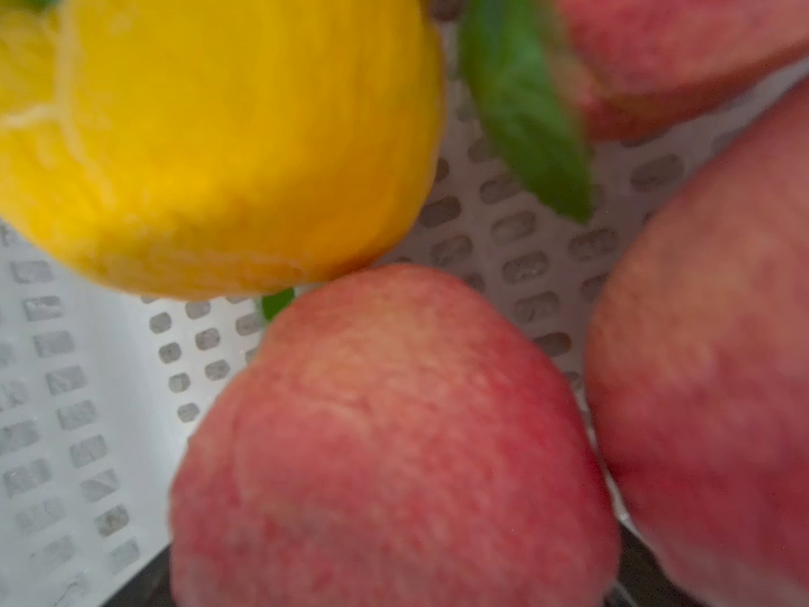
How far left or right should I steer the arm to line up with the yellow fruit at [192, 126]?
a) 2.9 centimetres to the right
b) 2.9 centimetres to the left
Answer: b) 2.9 centimetres to the left
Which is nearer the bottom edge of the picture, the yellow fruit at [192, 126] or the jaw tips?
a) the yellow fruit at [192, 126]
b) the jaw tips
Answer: b) the jaw tips
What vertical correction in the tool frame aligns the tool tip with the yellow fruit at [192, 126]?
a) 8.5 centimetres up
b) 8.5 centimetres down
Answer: a) 8.5 centimetres up
